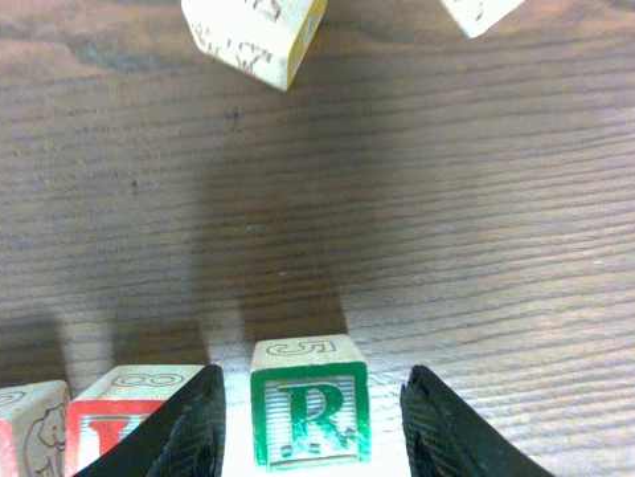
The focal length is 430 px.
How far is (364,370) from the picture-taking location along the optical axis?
109 millimetres

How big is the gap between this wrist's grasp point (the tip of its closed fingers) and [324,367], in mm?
14

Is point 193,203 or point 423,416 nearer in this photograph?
point 423,416

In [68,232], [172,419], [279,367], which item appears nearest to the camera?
[172,419]

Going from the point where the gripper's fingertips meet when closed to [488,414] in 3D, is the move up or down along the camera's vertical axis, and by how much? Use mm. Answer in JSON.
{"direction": "down", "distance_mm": 25}

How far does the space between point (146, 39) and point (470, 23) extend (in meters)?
0.103

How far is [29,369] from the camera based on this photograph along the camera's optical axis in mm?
130

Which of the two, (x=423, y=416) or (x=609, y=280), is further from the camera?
(x=609, y=280)

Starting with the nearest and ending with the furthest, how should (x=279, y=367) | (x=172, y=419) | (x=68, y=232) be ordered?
(x=172, y=419) < (x=279, y=367) < (x=68, y=232)

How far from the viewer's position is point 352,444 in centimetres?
10.9

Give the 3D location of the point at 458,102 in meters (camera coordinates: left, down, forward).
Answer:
(-0.046, -0.045, 0.142)

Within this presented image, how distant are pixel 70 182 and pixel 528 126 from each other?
14.9cm

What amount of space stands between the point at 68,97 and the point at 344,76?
0.284ft

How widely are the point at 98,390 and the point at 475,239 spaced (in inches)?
4.74

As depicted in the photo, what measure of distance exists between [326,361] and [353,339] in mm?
30

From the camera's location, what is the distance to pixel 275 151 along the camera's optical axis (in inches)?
5.38

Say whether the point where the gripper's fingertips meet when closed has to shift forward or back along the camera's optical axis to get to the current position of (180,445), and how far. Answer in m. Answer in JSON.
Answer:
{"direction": "back", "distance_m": 0.025}

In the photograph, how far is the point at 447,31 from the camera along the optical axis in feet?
0.465

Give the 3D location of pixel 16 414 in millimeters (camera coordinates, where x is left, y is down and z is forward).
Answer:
(75, 44, 105)

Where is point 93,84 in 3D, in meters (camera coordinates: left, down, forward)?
(0.070, -0.048, 0.131)

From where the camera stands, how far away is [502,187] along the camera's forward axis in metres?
0.143

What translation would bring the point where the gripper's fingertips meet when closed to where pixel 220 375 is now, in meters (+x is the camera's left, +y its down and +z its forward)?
(0.019, -0.004, -0.003)

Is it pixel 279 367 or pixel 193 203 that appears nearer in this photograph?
pixel 279 367

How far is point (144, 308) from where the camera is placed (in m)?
0.133

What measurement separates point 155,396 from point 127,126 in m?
0.081

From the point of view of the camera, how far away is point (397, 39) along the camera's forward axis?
0.140 metres

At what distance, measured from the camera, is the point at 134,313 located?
133 millimetres
